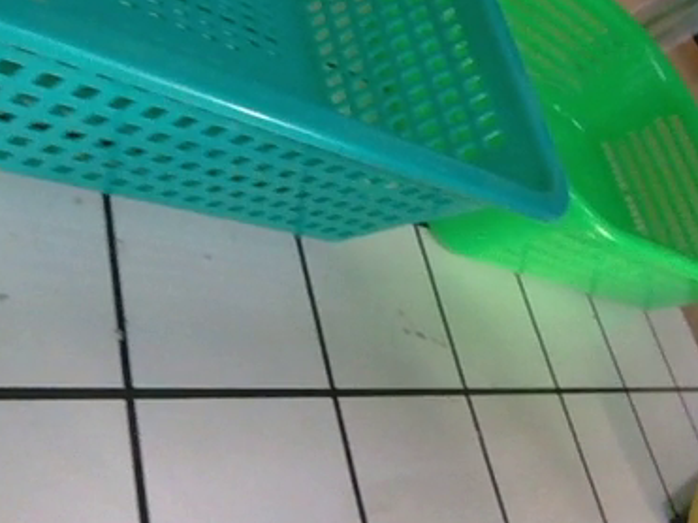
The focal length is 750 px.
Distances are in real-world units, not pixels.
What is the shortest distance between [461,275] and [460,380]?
73 millimetres

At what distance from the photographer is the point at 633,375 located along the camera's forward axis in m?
0.560

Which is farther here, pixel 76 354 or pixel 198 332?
pixel 198 332

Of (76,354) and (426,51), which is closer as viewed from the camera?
(76,354)

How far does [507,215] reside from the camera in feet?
1.288

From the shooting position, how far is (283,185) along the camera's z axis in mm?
270

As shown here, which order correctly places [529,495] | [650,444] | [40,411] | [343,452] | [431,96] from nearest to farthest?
[40,411] → [343,452] → [431,96] → [529,495] → [650,444]

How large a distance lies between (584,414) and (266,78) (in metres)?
0.286

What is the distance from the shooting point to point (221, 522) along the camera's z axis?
0.829 ft

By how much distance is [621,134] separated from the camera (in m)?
0.684

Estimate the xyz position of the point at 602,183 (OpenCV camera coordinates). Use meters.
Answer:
(0.225, -0.070, 0.668)

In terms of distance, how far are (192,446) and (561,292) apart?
344 millimetres

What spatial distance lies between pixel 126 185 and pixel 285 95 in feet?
0.292

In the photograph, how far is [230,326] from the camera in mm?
293

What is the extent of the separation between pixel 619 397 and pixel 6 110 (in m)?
0.453

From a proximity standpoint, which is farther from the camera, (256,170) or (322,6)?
(322,6)

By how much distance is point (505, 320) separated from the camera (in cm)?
45.6

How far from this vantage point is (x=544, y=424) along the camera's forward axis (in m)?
0.436

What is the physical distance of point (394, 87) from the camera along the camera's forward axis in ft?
1.221

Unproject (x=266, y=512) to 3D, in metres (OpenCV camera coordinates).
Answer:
(-0.030, 0.090, 0.269)

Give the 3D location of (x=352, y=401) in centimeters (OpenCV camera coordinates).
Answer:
(0.1, 6.0, 32.7)

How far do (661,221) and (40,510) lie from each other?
573 mm

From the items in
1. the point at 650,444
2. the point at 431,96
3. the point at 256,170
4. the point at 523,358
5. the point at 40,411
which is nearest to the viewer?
the point at 40,411
